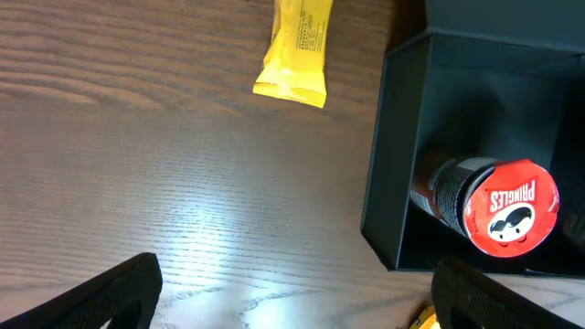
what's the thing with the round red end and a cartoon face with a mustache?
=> it's a small can of pringles.
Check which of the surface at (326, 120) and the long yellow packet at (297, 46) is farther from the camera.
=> surface at (326, 120)
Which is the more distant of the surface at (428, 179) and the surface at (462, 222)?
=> surface at (428, 179)
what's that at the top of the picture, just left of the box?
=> a yellow snack packet
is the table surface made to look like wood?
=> yes, it has wood grain
